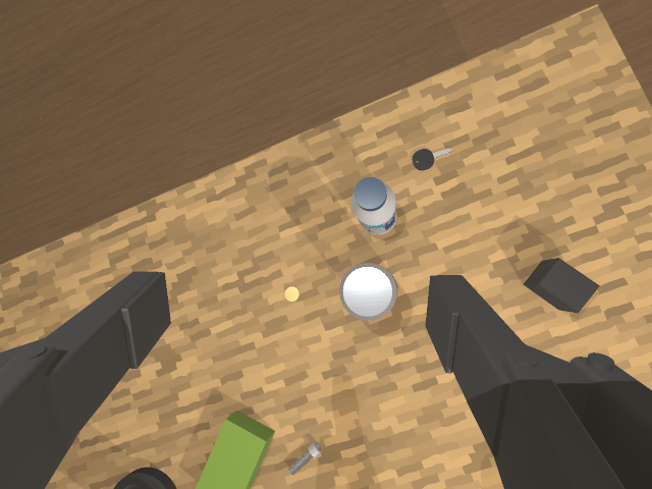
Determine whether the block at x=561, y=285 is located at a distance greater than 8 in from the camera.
Yes.
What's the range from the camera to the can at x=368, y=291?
14.7 in.
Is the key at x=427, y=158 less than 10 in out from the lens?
No.
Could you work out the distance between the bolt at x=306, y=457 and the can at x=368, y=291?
9.8 in.
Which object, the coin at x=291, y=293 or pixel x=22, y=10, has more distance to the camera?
Pixel x=22, y=10.
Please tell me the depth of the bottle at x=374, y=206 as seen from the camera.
14.8 in.
